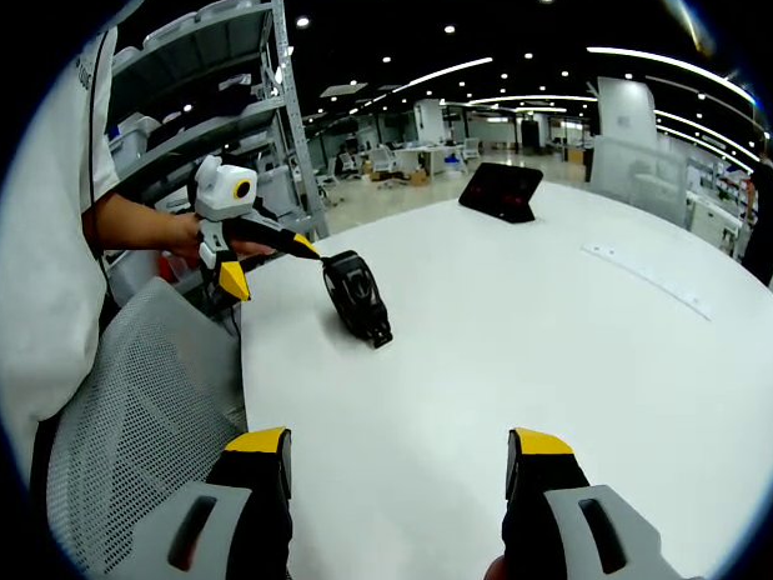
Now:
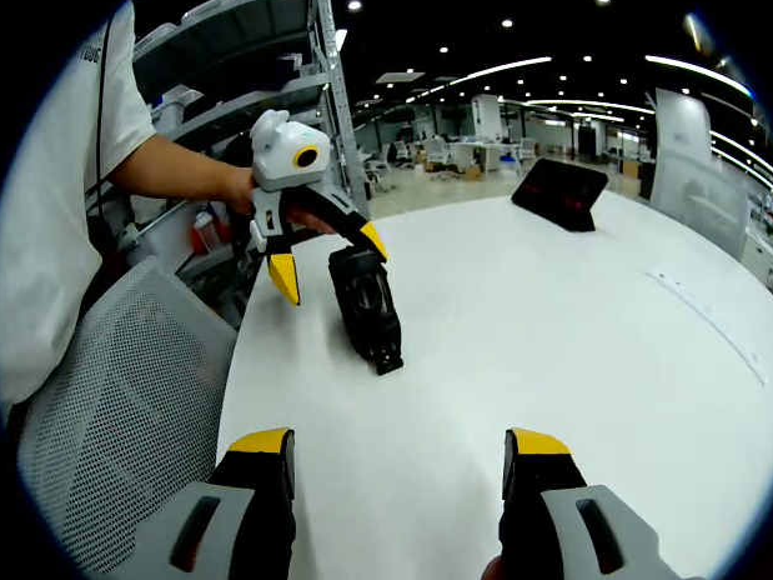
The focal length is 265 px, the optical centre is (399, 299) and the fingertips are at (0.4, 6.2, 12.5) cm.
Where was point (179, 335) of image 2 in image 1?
[188, 347]
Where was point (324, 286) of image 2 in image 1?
[310, 292]
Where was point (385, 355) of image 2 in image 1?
[378, 332]
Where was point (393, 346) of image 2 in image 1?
[383, 325]
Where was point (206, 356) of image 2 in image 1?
[216, 363]
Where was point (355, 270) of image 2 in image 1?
[350, 269]
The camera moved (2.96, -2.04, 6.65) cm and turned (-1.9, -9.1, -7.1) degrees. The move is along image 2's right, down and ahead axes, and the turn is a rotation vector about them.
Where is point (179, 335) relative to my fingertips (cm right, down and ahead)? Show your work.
In image 1: (188, 347)
Lens distortion: too large to triangulate
Depth ≈ 21.0 cm
Right of the camera ≈ -23.8 cm
Down from the camera ≈ 3.9 cm
Offset = (right, down, depth) - fingertips = (-23.8, 3.9, 21.0) - (0.4, 6.2, 12.5) = (-24.2, -2.3, 8.5) cm
Is that point where the fingertips would close? no
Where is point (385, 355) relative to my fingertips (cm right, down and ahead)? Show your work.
In image 1: (378, 332)
Lens distortion: small
Corrected for the turn = (378, 332) rotated by (1.9, 9.1, 7.1) degrees = (417, 323)
Shift in x = 417 - 385 = 32 px
Pixels from centre = 417 - 399 = 18 px
Depth = (focal length * move right - pixels from centre * move ahead) / shift = (265 * 2.96 - 18 * 6.65) / 32 = (784.4 - 119.7) / 32 = 664.7 / 32 = 20.8 cm
Right of the camera = (x - centre x) * depth / focal length = (385 - 399) * 20.8 / 265 = -1.1 cm
Down from the camera = (y - centre y) * depth / focal length = (355 - 299) * 20.8 / 265 = 4.4 cm
Offset = (right, down, depth) - fingertips = (-1.1, 4.4, 20.8) - (0.4, 6.2, 12.5) = (-1.5, -1.8, 8.3) cm
Is that point where the fingertips would close? no
